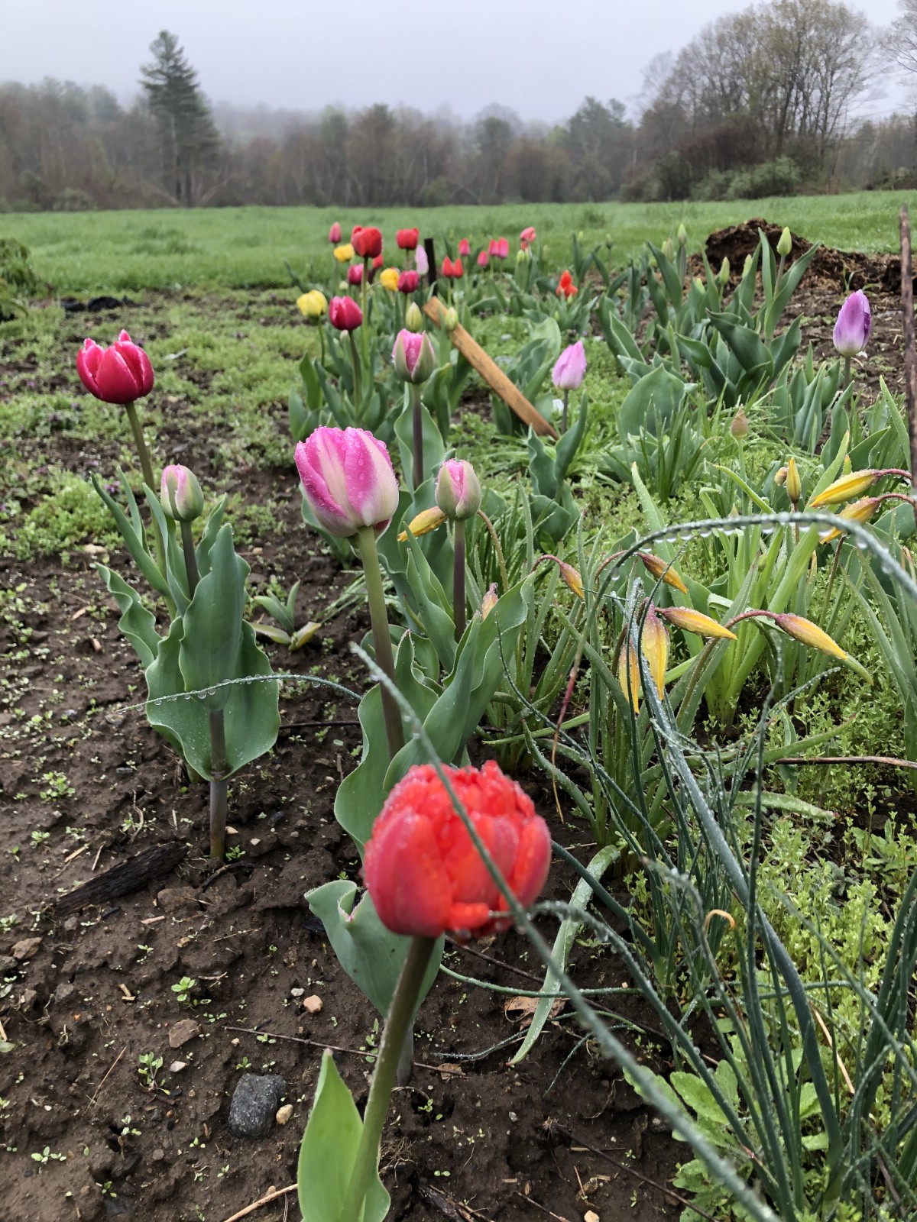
will need to grip the red tulip located at (446, 855), how wide is it
Roughly is fine. Answer: The real width of the red tulip located at (446, 855) is roughly 6 centimeters.
Check the length of the flower stem with dew located at (214, 725). Roughly is fine. Answer: The longest measurement of the flower stem with dew located at (214, 725) is around 23 centimeters.
Checking: how far is the red tulip located at (446, 855) from my camera right now? Roughly is fine. Answer: Seen from the camera, the red tulip located at (446, 855) lies at a depth of 34 centimeters.
What's the depth to the flower stem with dew located at (214, 725)? Roughly is fine. Answer: The picture puts the flower stem with dew located at (214, 725) at a depth of 69 centimeters.
